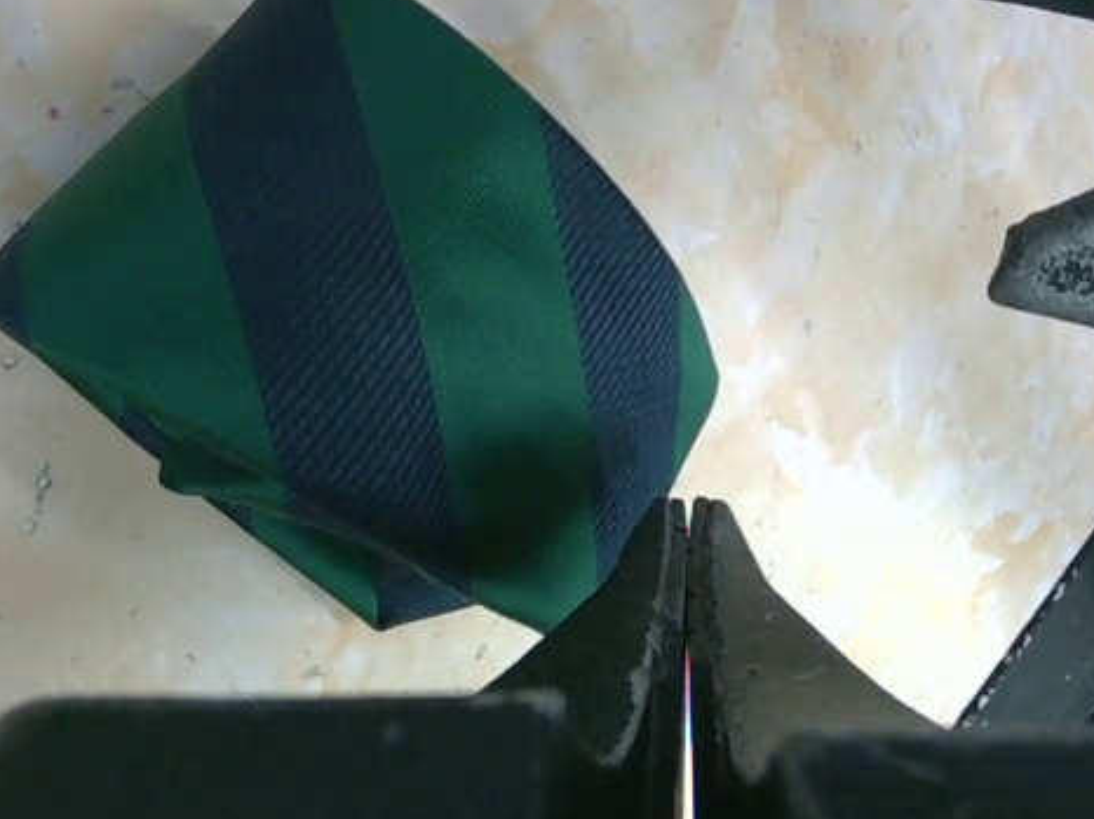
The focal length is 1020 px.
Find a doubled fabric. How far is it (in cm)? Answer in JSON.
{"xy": [343, 278], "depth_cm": 12.5}
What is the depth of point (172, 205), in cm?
12.2
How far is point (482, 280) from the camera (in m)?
0.135
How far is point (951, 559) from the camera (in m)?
0.324
